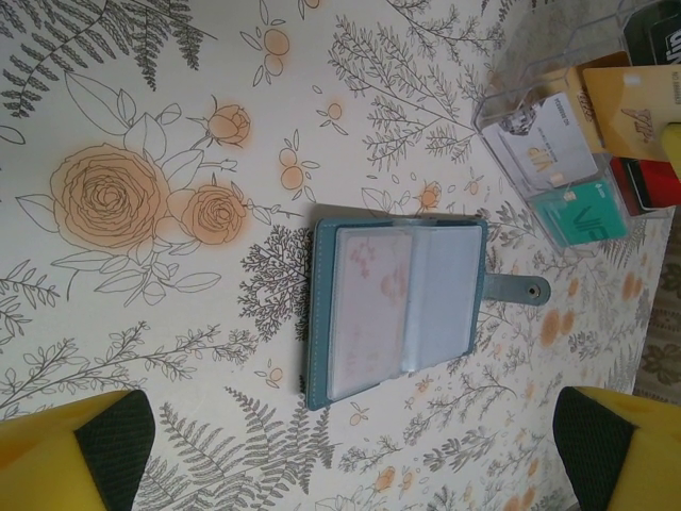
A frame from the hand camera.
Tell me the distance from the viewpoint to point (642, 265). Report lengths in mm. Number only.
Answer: 570
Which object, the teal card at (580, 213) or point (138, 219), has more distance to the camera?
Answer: teal card at (580, 213)
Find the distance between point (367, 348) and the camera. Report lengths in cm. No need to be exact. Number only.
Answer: 24
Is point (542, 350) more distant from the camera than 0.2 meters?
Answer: Yes.
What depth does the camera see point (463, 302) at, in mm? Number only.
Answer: 297
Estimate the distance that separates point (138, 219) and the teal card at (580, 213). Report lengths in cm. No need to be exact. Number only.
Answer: 34
